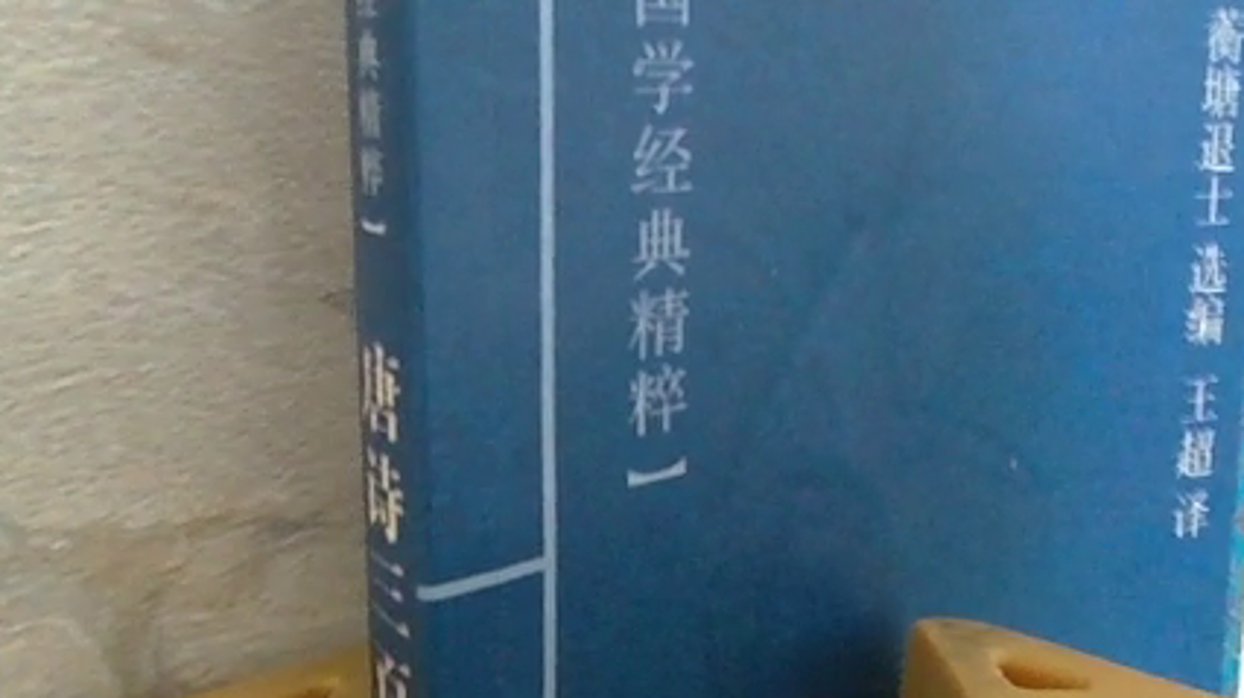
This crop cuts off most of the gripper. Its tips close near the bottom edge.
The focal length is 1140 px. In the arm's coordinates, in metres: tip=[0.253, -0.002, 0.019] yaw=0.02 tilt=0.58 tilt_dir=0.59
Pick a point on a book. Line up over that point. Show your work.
Book: pixel (892, 153)
Where the gripper would land: (654, 676)
Gap right in the image ≈ 0.012 m
Gap up in the image ≈ 0.043 m
Image right, in the arm's axes = (cos(yaw), sin(yaw)) = (cos(0.02), sin(0.02)) = (1.000, 0.020)
Image up, in the arm's axes = (-sin(yaw), cos(yaw)) = (-0.020, 1.000)
Move = gap right × image right + gap up × image up = 0.012 × (1.000, 0.020) + 0.043 × (-0.020, 1.000) = (0.011, 0.043) m
Goal = tip + move = (0.253, -0.002) + (0.011, 0.043) = (0.264, 0.041) m
Distance to move = √(0.011² + 0.043²) = 0.044 m
Already lined up (within 0.02 m)? 0.044 ≥ 0.02, so no
